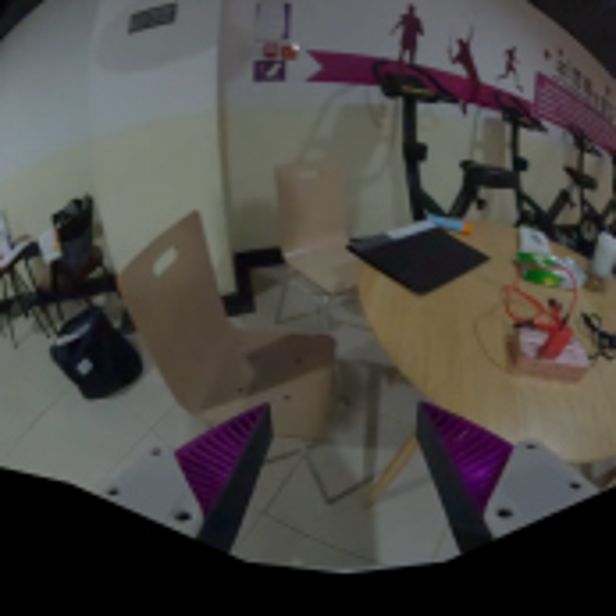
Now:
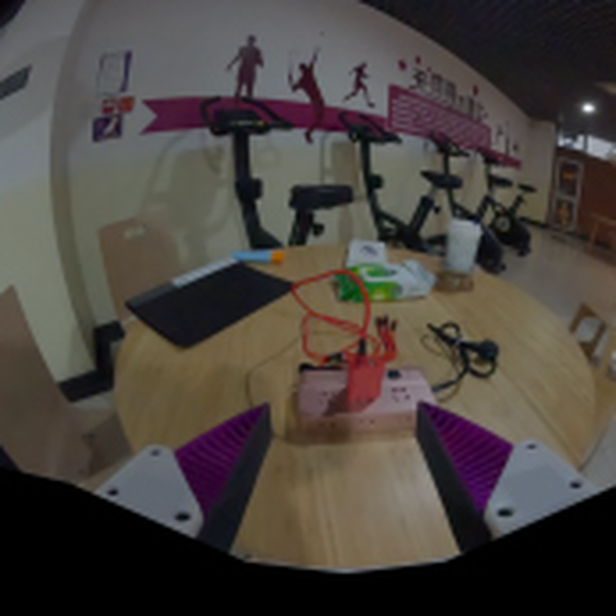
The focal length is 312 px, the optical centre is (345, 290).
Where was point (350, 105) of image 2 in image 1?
[502, 85]
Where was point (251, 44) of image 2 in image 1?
[411, 13]
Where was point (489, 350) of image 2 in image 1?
[615, 341]
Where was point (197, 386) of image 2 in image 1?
[440, 325]
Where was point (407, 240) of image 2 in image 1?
[543, 225]
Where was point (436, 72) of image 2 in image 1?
[575, 67]
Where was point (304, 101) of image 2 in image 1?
[461, 74]
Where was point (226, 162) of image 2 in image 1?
[388, 120]
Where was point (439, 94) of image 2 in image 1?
[578, 88]
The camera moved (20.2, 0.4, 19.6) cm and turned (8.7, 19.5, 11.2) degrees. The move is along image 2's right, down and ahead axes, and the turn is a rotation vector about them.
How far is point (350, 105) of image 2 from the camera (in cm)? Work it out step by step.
In image 1: (502, 85)
Lens distortion: too large to triangulate
Estimated depth ≈ 235.2 cm
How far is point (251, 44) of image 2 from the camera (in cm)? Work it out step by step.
In image 1: (411, 13)
Lens distortion: too large to triangulate
Estimated depth ≈ 157.4 cm
